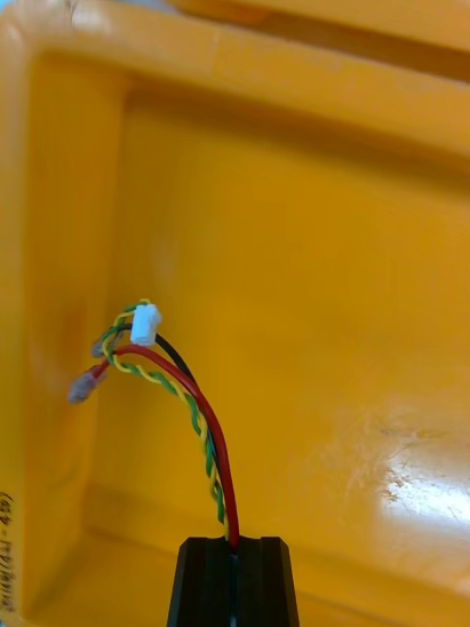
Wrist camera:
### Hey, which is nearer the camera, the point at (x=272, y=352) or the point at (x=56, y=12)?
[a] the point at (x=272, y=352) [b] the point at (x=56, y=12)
b

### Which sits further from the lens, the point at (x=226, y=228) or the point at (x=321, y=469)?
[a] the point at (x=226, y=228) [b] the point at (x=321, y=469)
b

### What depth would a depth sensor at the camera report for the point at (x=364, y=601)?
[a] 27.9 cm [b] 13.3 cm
a

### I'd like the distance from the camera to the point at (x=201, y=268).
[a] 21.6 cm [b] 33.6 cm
a

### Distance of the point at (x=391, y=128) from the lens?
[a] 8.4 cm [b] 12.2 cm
b

